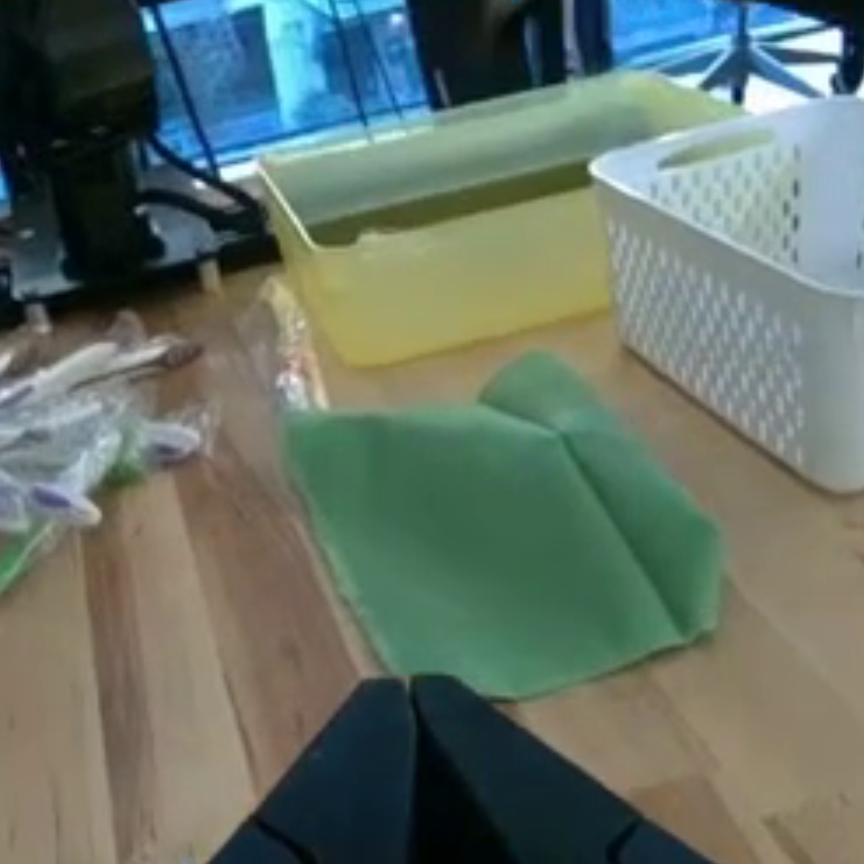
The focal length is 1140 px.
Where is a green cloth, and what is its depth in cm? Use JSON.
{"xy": [522, 554], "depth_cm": 40.4}
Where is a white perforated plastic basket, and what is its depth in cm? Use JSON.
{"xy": [771, 208], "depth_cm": 54.8}
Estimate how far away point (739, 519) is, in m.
0.417
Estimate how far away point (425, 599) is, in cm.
40.5
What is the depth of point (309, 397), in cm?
55.0
